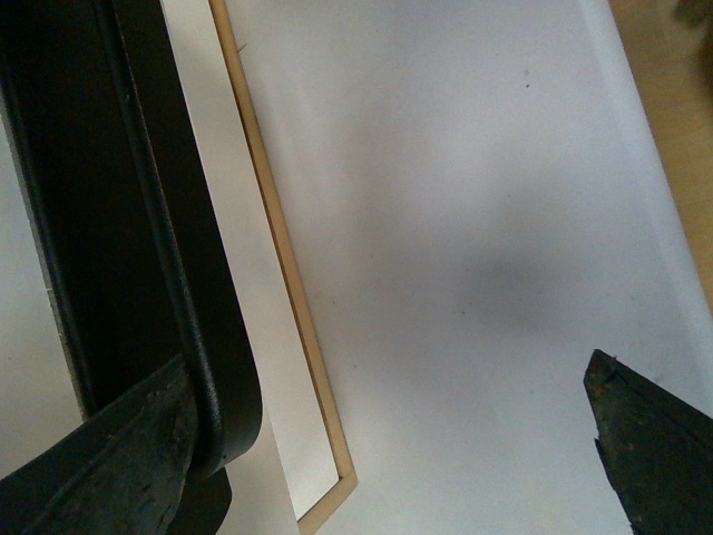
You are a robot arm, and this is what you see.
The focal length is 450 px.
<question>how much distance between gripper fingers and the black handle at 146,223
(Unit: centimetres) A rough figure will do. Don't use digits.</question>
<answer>six centimetres</answer>
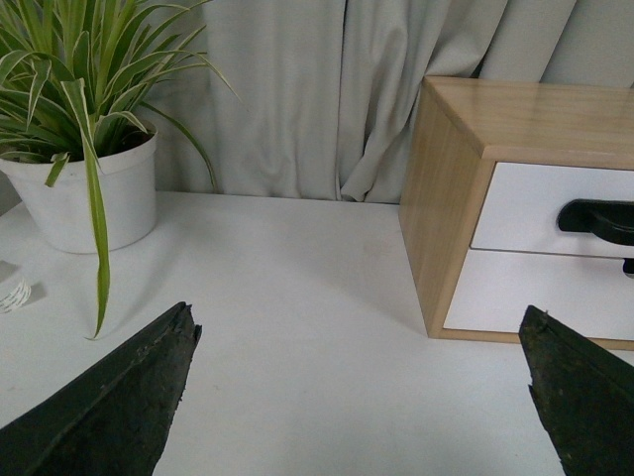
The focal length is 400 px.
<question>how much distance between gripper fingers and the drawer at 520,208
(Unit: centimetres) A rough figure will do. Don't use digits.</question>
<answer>twenty-six centimetres</answer>
